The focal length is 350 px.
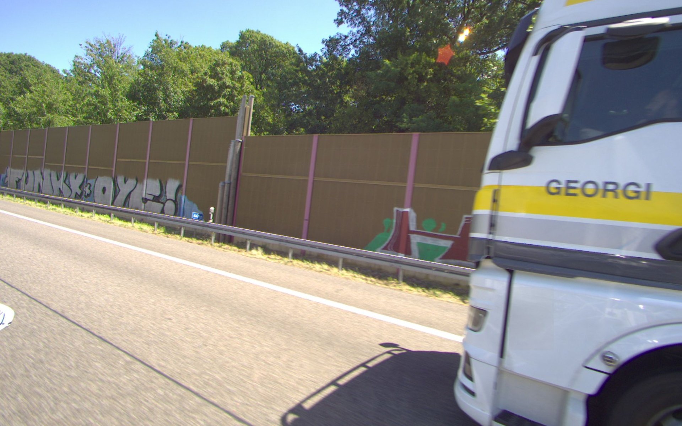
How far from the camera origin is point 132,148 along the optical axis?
75.4 ft

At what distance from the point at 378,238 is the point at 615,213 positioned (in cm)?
970

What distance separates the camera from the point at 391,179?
11.7 metres

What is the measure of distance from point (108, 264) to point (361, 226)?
744 centimetres

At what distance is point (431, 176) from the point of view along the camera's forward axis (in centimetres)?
1098

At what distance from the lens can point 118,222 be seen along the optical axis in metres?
18.9

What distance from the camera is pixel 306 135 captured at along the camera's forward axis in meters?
13.6

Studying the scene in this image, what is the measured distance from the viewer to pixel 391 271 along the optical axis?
11.5 meters

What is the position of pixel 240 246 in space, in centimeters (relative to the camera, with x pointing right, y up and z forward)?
(-419, -94, 1439)

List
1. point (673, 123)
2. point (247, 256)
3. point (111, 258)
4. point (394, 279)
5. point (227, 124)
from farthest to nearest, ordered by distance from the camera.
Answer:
point (227, 124), point (247, 256), point (394, 279), point (111, 258), point (673, 123)

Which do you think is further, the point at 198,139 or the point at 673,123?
the point at 198,139

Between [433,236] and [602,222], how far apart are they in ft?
28.7

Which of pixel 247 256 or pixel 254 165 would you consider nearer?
pixel 247 256

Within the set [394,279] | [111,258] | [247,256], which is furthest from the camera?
[247,256]

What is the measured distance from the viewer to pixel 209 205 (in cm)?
1875

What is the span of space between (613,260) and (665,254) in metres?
0.24

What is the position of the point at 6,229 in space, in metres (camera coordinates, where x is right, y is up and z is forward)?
(-10.22, -0.19, 10.67)

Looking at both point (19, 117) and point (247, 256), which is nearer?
point (247, 256)

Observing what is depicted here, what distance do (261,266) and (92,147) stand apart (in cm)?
2355

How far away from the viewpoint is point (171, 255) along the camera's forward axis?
32.1ft

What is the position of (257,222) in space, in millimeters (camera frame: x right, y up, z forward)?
(-3611, -12, 14835)

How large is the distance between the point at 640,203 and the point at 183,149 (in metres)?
21.4

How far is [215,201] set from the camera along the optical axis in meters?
18.6
